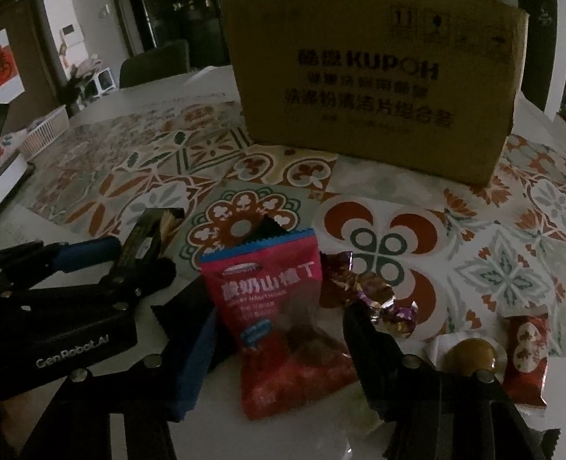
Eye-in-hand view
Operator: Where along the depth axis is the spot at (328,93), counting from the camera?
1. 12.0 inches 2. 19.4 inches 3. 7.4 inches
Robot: 3
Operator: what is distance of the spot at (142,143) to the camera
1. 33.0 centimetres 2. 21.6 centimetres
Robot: 1
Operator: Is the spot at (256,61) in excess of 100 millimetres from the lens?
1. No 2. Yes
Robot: 2
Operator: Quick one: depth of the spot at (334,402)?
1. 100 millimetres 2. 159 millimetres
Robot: 1
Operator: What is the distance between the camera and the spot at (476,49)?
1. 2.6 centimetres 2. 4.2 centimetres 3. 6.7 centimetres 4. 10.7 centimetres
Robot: 4
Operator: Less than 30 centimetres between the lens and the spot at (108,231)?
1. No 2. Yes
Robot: 2
